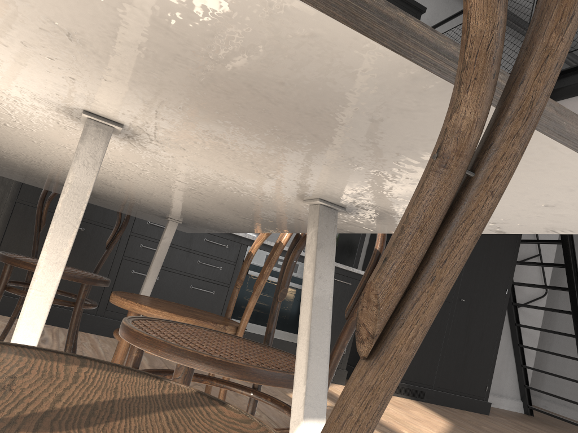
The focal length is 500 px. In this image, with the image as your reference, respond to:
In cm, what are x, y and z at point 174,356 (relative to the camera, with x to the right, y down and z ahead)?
(-20, 24, 87)

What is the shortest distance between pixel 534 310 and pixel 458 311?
1.86 meters

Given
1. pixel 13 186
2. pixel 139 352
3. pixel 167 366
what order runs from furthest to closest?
1. pixel 13 186
2. pixel 167 366
3. pixel 139 352

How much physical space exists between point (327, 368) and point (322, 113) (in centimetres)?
41

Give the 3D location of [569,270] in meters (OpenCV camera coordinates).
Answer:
(2.77, 0.49, 4.95)

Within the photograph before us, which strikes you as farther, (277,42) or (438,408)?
(438,408)

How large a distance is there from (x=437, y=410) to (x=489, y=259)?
1538mm

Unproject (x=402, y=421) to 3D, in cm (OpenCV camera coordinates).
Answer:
(74, 131, 325)

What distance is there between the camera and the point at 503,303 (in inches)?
193

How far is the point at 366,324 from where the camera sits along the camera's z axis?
10.6 inches

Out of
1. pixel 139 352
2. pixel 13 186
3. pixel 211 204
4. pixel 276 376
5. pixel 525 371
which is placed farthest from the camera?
pixel 525 371

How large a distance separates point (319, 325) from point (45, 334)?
2644 mm

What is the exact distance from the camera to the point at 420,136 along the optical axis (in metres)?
0.44

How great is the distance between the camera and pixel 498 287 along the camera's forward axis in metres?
4.88

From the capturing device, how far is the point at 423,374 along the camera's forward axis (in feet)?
14.7

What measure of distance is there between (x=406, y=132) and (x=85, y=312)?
329 cm

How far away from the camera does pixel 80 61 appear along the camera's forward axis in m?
0.49

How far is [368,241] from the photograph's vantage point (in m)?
4.99

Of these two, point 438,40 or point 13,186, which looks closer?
point 438,40

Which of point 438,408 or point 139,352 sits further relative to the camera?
point 438,408

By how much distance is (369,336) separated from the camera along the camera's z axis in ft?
0.87

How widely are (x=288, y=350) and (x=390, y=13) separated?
379 centimetres

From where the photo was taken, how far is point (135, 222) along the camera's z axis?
3464 millimetres
